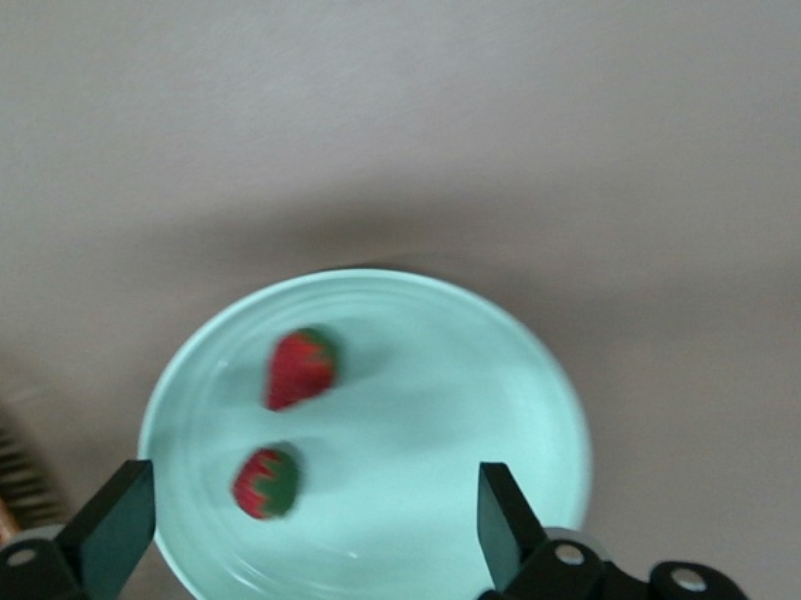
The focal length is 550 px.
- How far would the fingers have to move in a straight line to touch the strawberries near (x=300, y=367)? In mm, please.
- About 72mm straight-line.
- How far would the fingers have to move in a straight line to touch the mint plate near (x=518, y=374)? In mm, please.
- About 118mm straight-line.
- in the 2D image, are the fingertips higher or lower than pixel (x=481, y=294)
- The fingertips are lower in the 2D image.
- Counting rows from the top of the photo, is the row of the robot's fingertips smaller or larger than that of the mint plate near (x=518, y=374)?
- The row number is larger for the robot's fingertips.
